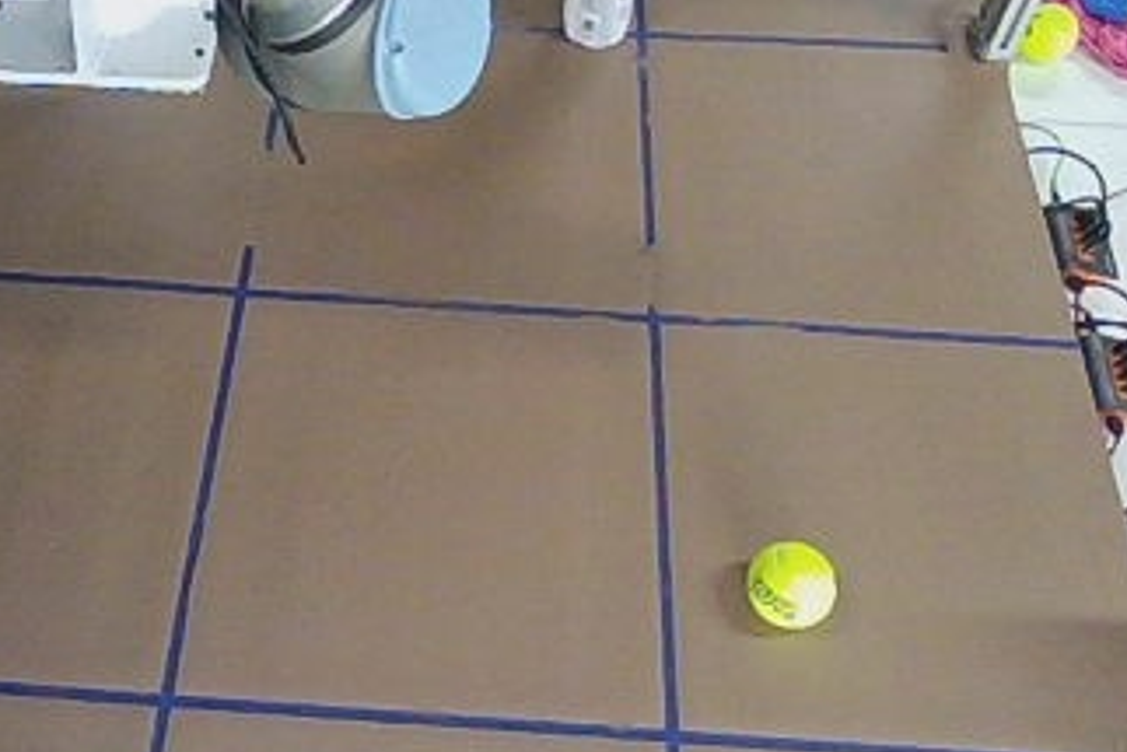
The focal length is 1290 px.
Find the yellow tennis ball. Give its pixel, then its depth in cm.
(792, 582), 101.4 cm
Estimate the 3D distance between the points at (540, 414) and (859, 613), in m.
0.318
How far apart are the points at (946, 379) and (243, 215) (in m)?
0.697
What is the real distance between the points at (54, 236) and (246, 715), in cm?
54.0
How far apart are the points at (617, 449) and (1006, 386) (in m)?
0.371
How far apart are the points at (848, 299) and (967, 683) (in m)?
0.387
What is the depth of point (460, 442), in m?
1.159
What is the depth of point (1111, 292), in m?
1.366
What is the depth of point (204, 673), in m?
1.034
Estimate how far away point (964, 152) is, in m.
1.364
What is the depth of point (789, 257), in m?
1.284
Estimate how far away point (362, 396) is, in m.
1.186
